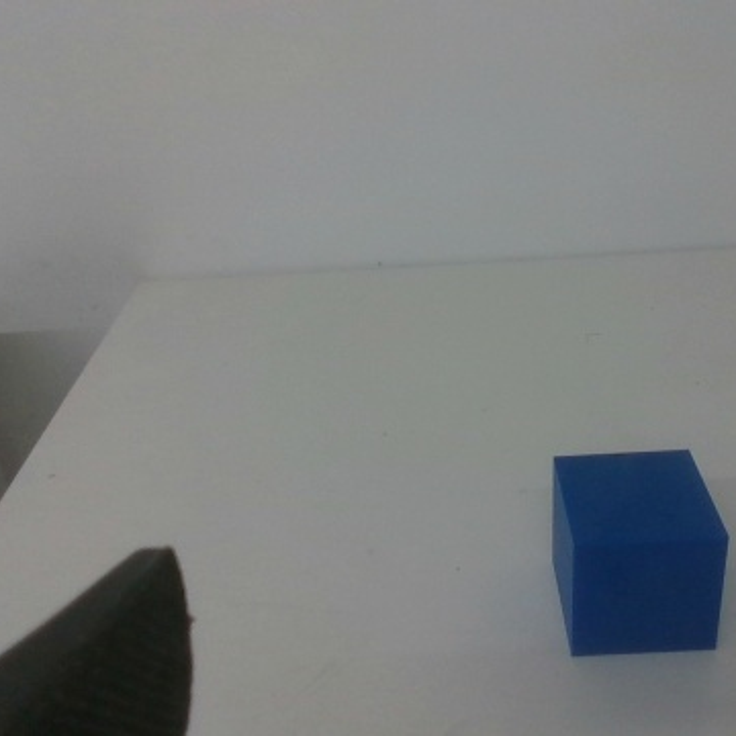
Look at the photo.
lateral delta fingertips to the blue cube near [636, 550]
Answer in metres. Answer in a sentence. The horizontal offset in the image from the tool tip to the blue cube near [636, 550] is 0.06 m right.
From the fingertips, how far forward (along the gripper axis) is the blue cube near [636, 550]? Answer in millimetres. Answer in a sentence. The gripper's remaining advance to be level with the blue cube near [636, 550] is 154 mm.
